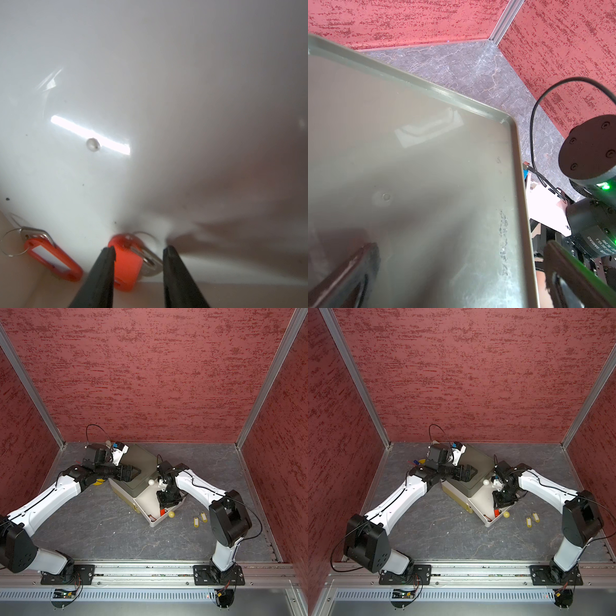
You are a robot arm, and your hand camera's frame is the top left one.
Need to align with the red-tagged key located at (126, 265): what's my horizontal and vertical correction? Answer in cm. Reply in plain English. Relative to where the gripper currently aims, the red-tagged key located at (126, 265) lies 0.6 cm left and 1.0 cm down.
